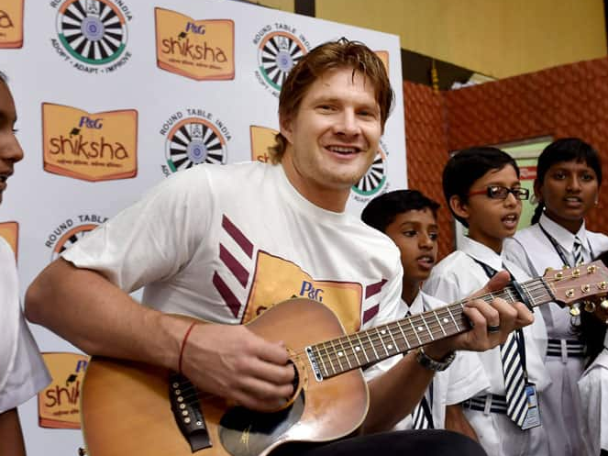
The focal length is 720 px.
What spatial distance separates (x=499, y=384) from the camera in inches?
116

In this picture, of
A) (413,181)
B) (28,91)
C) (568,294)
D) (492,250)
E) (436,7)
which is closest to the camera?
(568,294)

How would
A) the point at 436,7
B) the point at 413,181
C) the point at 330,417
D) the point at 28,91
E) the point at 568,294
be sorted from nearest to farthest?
the point at 330,417, the point at 568,294, the point at 28,91, the point at 413,181, the point at 436,7

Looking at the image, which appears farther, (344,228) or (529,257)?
(529,257)

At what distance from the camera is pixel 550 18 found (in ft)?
25.1

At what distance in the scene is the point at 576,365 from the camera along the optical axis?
3.41 m

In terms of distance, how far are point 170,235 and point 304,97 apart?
1.97 ft

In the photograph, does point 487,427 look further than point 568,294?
Yes

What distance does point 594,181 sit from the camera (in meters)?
3.85

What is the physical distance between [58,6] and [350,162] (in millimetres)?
1592

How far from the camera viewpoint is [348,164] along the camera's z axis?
6.65ft

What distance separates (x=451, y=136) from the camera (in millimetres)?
5616

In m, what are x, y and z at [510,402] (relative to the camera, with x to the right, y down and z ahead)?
(0.84, 0.71, 2.91)

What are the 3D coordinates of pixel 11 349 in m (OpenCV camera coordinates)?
(-0.73, 0.30, 1.77)

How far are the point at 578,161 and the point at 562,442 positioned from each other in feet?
4.74

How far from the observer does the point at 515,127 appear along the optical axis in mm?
5280

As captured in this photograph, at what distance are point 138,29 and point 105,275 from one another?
1.66m

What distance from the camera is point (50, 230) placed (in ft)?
9.15

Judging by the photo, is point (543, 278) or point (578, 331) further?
point (578, 331)

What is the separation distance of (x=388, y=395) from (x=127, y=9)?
2037mm

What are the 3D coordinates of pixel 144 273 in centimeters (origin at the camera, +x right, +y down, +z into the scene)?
(-41, 12, 183)

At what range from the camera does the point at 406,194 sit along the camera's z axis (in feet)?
10.7

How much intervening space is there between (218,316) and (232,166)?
1.40 ft
